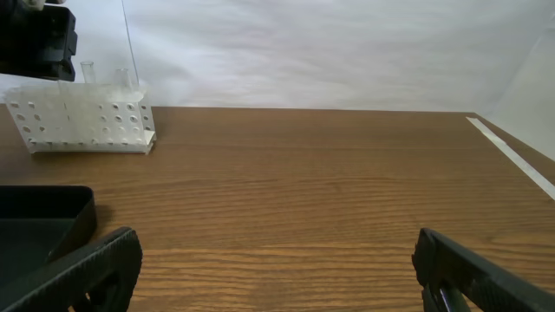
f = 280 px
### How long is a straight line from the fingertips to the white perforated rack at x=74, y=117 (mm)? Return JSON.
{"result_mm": 440}

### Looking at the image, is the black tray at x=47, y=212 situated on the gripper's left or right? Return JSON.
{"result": "left"}

